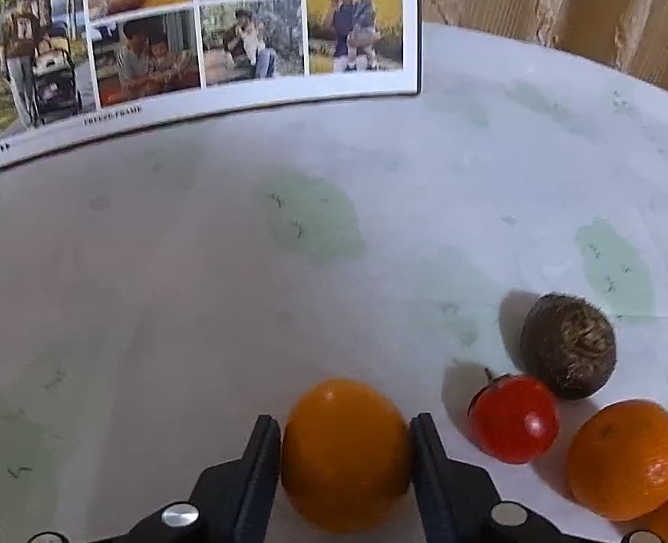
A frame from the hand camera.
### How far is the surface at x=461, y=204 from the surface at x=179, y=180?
Around 14.1cm

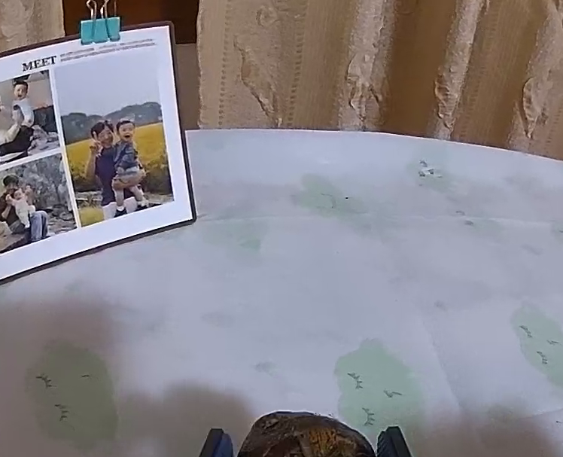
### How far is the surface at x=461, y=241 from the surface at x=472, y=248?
Around 1.0cm

